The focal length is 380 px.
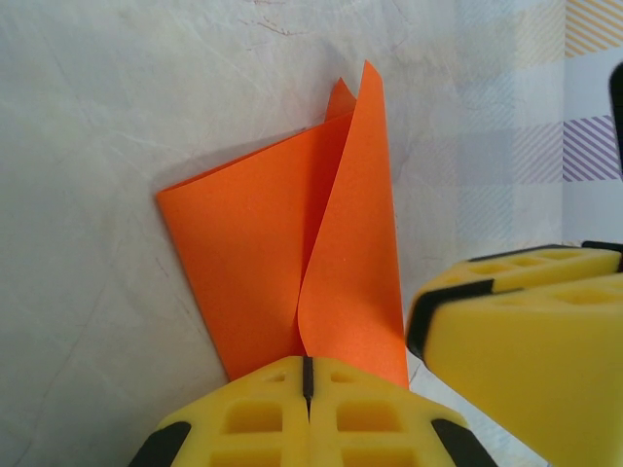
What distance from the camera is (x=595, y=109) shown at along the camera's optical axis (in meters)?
0.529

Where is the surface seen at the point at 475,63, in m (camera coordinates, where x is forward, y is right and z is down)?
(0.209, 0.093, -0.094)

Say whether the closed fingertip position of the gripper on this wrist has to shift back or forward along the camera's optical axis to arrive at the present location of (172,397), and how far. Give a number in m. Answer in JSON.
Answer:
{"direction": "back", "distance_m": 0.019}

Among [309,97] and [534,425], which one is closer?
[534,425]

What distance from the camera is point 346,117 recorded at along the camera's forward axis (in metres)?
0.107

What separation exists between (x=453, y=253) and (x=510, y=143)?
5.39 inches

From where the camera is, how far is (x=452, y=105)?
18.3 cm

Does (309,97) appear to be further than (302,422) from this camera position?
Yes

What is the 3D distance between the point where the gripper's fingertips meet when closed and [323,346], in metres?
0.009

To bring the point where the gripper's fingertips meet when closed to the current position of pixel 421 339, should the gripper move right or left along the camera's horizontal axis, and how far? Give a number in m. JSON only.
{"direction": "right", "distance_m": 0.027}

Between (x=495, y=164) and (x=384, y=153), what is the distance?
169 mm

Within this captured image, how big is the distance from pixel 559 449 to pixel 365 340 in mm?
50

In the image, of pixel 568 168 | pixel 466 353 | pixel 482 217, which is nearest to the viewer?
pixel 466 353

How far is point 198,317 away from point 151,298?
0.037ft

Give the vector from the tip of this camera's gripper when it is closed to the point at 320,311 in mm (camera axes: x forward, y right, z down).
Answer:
(5, 3, -15)

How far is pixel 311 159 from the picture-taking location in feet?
0.318

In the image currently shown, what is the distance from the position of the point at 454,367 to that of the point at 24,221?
0.265 feet

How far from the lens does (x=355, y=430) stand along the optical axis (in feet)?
0.233

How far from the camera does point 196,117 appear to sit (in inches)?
2.99

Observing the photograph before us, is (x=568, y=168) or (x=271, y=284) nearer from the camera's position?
(x=271, y=284)

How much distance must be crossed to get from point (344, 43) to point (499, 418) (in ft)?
0.344

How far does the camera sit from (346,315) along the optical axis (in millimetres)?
103

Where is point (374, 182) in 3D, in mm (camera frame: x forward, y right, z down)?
(109, 19, -15)

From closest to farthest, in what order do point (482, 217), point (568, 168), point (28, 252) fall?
point (28, 252)
point (482, 217)
point (568, 168)

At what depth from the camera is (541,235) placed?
0.378m

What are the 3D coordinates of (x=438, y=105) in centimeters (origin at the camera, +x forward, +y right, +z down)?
(17.0, 5.9, -5.8)

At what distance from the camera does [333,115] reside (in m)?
0.108
